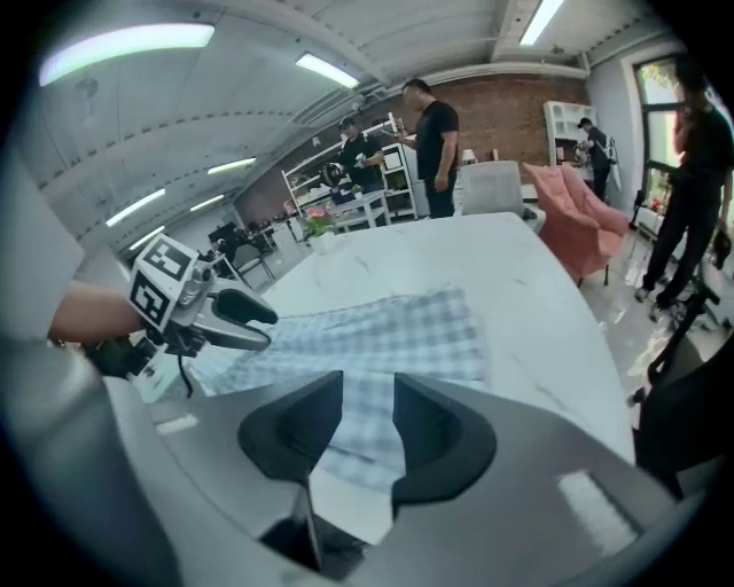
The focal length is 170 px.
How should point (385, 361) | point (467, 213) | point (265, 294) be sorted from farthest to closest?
point (467, 213), point (265, 294), point (385, 361)

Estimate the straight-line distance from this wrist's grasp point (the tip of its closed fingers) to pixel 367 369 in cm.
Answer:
8.3

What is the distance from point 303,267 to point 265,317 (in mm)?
328

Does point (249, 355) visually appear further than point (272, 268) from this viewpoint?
No

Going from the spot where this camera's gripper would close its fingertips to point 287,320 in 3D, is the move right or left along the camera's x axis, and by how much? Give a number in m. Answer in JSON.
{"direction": "left", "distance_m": 0.150}

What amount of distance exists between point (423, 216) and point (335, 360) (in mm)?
3488

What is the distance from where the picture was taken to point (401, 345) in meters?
0.192

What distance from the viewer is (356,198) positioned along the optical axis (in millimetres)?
1818

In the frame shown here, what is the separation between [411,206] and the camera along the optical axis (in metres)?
3.286

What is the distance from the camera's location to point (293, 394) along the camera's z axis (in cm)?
6.5

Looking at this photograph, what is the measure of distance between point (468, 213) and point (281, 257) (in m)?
4.182

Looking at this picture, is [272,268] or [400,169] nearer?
[400,169]

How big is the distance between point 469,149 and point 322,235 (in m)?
3.375

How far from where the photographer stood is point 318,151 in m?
3.328

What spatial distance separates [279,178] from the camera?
4.219 m

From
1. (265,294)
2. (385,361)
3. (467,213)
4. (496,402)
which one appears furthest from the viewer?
(467,213)

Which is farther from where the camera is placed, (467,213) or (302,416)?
(467,213)

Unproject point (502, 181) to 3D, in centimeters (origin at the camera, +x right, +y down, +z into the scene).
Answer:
(96.5, -78.4, 96.3)

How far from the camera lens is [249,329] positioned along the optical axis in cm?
19.2

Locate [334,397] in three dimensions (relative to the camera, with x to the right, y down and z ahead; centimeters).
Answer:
(-2.3, 6.6, 9.3)

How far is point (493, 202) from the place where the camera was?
41.92 inches

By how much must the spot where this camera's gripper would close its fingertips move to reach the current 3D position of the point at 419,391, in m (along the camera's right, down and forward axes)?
(0.030, -0.003, -0.031)

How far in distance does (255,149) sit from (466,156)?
4.742m

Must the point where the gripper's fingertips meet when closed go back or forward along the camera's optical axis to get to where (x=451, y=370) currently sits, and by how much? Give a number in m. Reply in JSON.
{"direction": "forward", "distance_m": 0.047}

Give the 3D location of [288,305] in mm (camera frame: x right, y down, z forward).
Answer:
(-188, 39, 367)

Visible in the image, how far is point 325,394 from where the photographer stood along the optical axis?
3.30 inches

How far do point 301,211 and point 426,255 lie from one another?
477.2 centimetres
